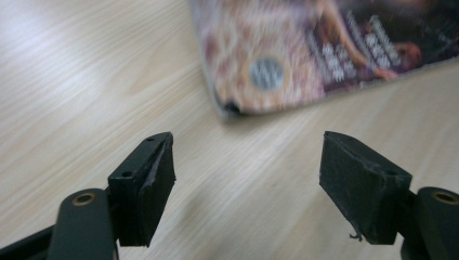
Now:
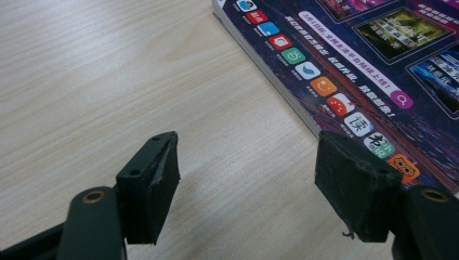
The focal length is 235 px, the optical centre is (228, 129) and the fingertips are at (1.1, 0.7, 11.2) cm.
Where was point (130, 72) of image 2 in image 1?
[95, 111]
